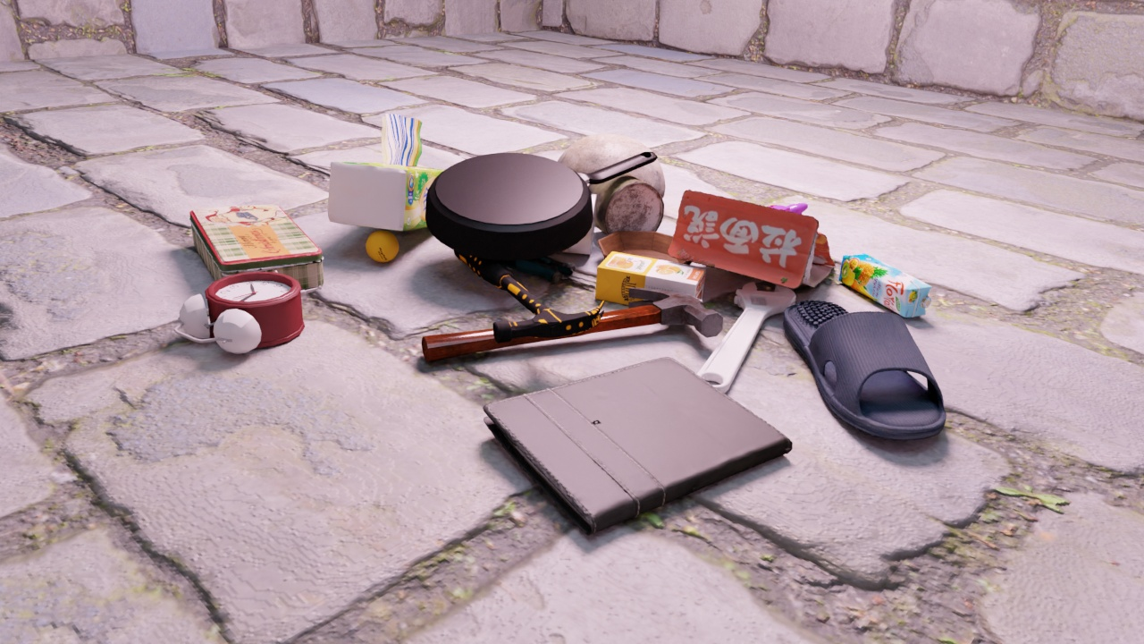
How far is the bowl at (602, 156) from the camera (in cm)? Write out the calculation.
Edges: (558, 161), (660, 161)
Physical span across the line of sight ≈ 15.7 cm
Apparent span = 660 − 558 = 102 px
Focal length ≈ 820 px
Distance from the camera = focal length × physical span ÷ apparent span = 820 × 15.7 ÷ 102 = 126.2 cm
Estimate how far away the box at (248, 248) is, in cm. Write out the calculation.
Edges: (195, 250), (321, 251)
Physical span across the line of sight ≈ 15.1 cm
Apparent span = √((321 − 195)² + (251 − 250)²) = 126 px
Distance from the camera = focal length × physical span ÷ apparent span = 820 × 15.1 ÷ 126 = 98.3 cm
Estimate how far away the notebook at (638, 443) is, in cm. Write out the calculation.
Edges: (485, 406), (791, 447)
Physical span across the line of sight ≈ 25.7 cm
Apparent span = √((791 − 485)² + (447 − 406)²) = 309 px
Distance from the camera = focal length × physical span ÷ apparent span = 820 × 25.7 ÷ 309 = 68.2 cm
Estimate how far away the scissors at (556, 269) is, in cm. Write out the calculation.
Edges: (516, 260), (591, 285)
Physical span across the line of sight ≈ 9.9 cm
Apparent span = √((591 − 516)² + (285 − 260)²) = 79 px
Distance from the camera = focal length × physical span ÷ apparent span = 820 × 9.9 ÷ 79 = 102.8 cm
